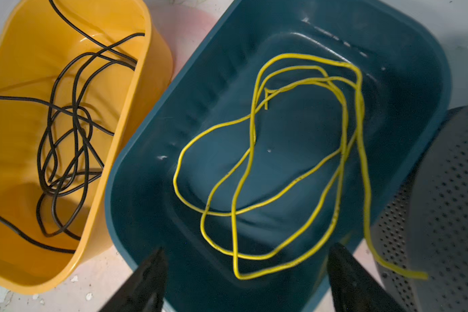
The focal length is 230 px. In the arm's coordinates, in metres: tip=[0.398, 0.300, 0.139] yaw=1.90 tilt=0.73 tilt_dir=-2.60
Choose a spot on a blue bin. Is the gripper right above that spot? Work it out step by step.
Blue bin: at (296, 11)
Going straight down, the gripper lands at: (268, 219)
Error right in the picture ≈ 0.036 m
Error up in the picture ≈ 0.174 m
Picture right, in the arm's axes = (cos(yaw), sin(yaw)) = (cos(1.90), sin(1.90)) = (-0.323, 0.946)
Picture up, in the arm's axes = (-sin(yaw), cos(yaw)) = (-0.946, -0.323)
Move = error right * picture right + error up * picture up = 0.036 * (-0.323, 0.946) + 0.174 * (-0.946, -0.323) = (-0.176, -0.022) m
Goal = tip + move = (0.398, 0.300) + (-0.176, -0.022) = (0.222, 0.278) m
Distance to move = sqrt((-0.176)^2 + (-0.022)^2) = 0.177 m
Lined up (within 0.02 m)? 0.177 >= 0.02, so no
